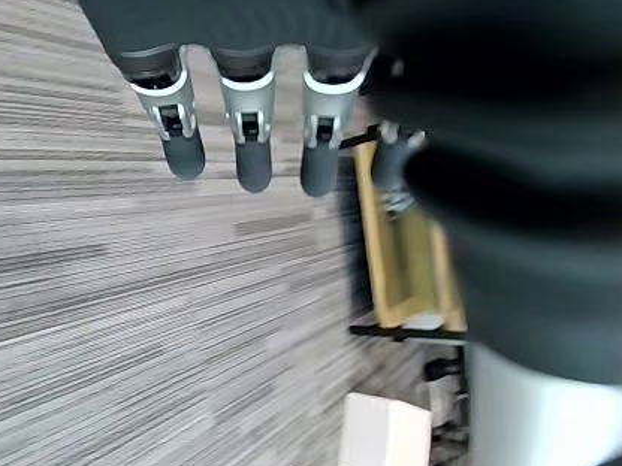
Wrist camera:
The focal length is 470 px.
<question>Which is the more distant of the spot at <467, 330> and the spot at <527, 109>?</question>
<answer>The spot at <467, 330></answer>
<question>What's the camera's distance to the spot at <208, 289> (cm)?</question>
<answer>93.0cm</answer>
<question>Out of the spot at <618, 278> and the spot at <405, 368>, which one is the farther away?</question>
<answer>The spot at <405, 368></answer>
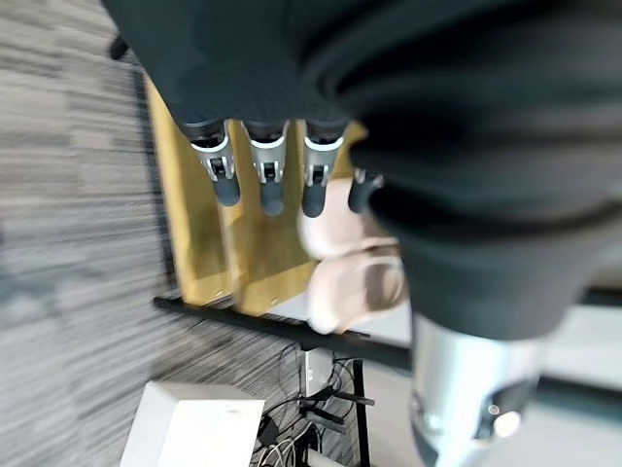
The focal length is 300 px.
<question>Which is the more distant of the spot at <67, 150> and the spot at <444, 299>?</question>
<answer>The spot at <67, 150></answer>
<question>What's the camera's distance to the spot at <150, 408> (cm)?</question>
<answer>65.0cm</answer>
<question>Out of the spot at <99, 389> and the spot at <194, 325>, which one is the farther away?</question>
<answer>The spot at <194, 325></answer>
